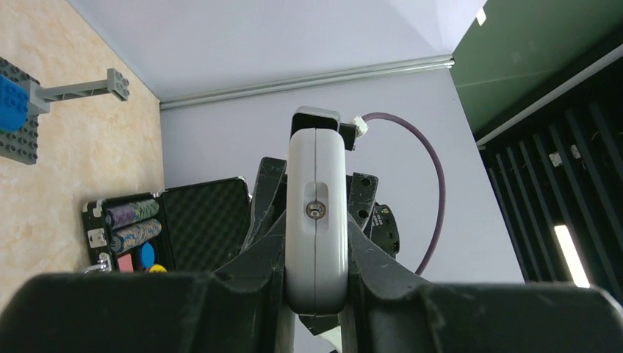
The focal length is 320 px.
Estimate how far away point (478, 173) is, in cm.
95.3
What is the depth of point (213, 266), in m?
0.77
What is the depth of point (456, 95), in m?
1.02
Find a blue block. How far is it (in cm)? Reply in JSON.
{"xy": [15, 121], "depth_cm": 36.4}
